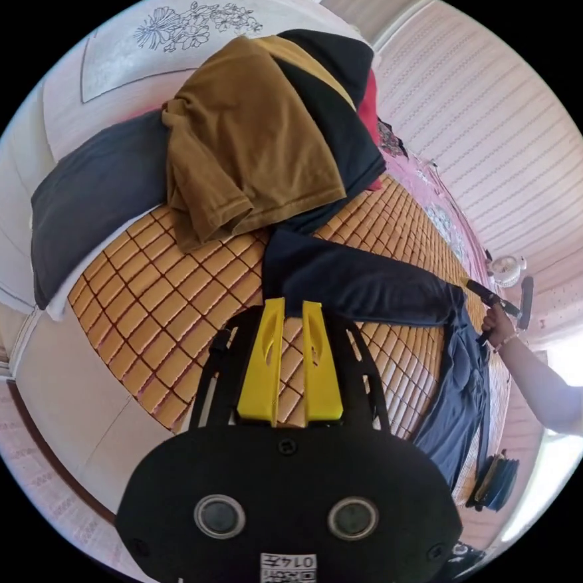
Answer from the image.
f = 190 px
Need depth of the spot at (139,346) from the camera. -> 155 millimeters.
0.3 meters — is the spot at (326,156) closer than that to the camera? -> Yes.
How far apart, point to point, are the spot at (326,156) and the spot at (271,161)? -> 66 millimeters.
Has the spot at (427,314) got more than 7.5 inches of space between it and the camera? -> Yes.
